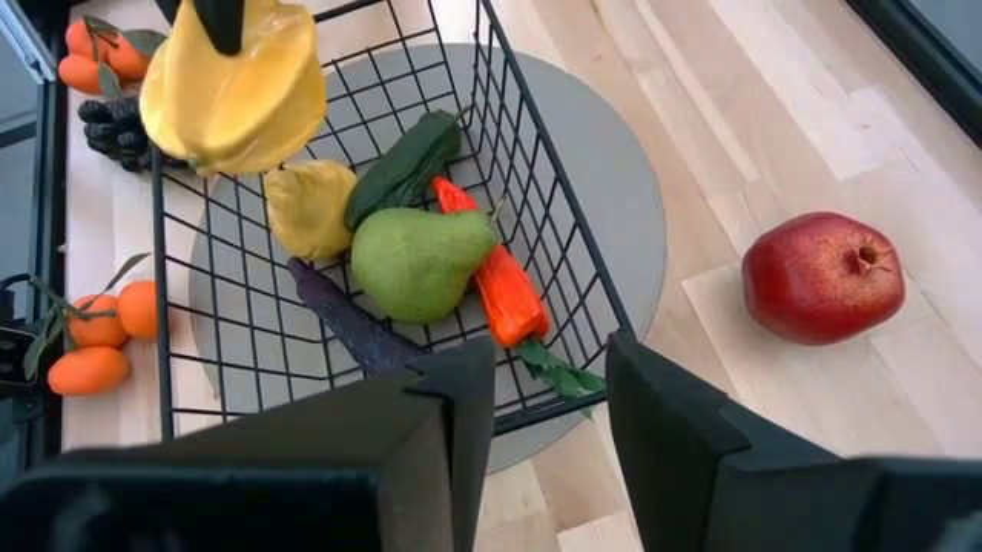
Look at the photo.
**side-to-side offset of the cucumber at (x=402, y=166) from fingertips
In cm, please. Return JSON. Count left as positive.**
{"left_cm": 7.6}

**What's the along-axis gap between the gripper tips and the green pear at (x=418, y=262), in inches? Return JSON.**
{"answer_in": 7.3}

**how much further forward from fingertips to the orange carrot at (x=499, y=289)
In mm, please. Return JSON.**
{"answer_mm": 202}

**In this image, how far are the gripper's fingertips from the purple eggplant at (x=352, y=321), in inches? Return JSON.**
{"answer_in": 9.9}

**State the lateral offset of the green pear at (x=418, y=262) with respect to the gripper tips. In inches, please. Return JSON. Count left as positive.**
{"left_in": 2.2}

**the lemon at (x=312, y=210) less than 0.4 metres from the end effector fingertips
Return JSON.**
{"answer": true}

